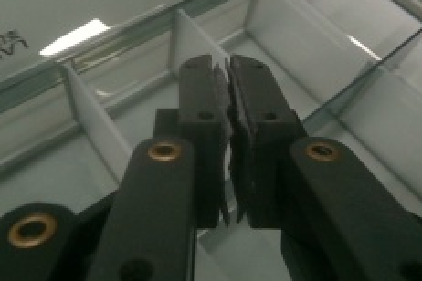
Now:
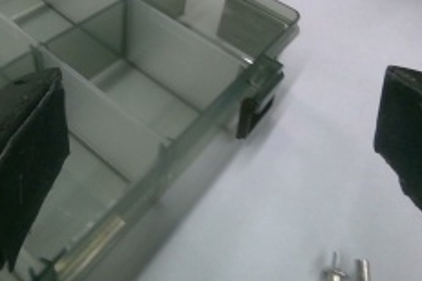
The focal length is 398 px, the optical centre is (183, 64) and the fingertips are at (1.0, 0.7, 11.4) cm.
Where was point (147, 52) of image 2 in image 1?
[364, 116]
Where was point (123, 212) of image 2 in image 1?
out of view
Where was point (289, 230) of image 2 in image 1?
out of view
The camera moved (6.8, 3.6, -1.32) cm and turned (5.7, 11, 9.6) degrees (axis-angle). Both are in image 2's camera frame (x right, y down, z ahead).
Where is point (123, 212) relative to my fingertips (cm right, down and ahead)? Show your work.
In image 1: out of view, so can't triangulate
Depth ≈ 11.3 cm
Right of the camera = (x - centre x) * depth / focal length = (123 - 183) * 11.3 / 398 = -1.7 cm
Down from the camera = (y - centre y) * depth / focal length = (212 - 64) * 11.3 / 398 = 4.2 cm
From the fingertips = (right, down, depth) - fingertips = (-1.7, 4.2, 11.3) - (1.0, 0.7, 11.4) = (-2.7, 3.5, -0.1) cm
Would the fingertips close on that exact spot? no
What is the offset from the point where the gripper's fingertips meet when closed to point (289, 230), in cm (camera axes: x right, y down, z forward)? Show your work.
In image 1: out of view, so can't triangulate
Depth ≈ 15.5 cm
Right of the camera = (x - centre x) * depth / focal length = (289 - 183) * 15.5 / 398 = 4.1 cm
Down from the camera = (y - centre y) * depth / focal length = (230 - 64) * 15.5 / 398 = 6.5 cm
From the fingertips = (right, down, depth) - fingertips = (4.1, 6.5, 15.5) - (1.0, 0.7, 11.4) = (3.1, 5.8, 4.1) cm
Would the fingertips close on that exact spot? no
